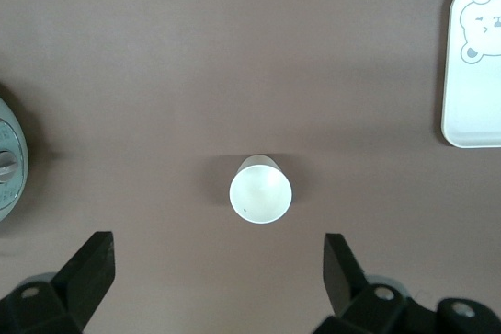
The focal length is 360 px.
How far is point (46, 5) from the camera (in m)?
0.492
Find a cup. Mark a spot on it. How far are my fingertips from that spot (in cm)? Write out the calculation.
Where the fingertips would meet: at (218, 252), depth ≈ 16.4 cm
Cup: at (267, 202), depth ≈ 44.9 cm
Forward = object depth − fingertip depth = 44.9 − 16.4 = 28.5 cm
Right of the fingertips ≈ 4.4 cm
Down from the fingertips ≈ 4.6 cm
Total distance = √(forward² + right² + down²) = √(28.5² + 4.4² + 4.6²) = 29.2 cm
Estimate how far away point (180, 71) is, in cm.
50.3
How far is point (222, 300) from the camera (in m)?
0.565
